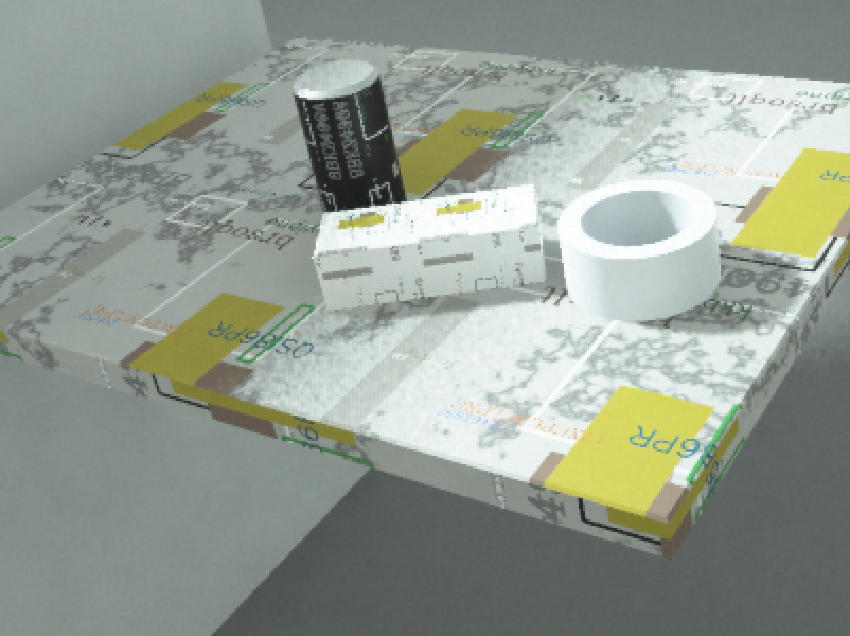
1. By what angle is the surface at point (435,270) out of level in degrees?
90
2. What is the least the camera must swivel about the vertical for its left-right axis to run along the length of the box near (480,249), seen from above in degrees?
2
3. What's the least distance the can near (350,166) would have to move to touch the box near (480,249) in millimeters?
40
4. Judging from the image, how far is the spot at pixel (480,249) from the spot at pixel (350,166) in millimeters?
141
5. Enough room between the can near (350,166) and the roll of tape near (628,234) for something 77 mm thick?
Yes.
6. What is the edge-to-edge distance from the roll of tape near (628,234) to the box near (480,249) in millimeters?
15
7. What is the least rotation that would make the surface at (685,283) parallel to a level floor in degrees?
90
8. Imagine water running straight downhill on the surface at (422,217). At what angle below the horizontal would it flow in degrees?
0
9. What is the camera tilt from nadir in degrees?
58
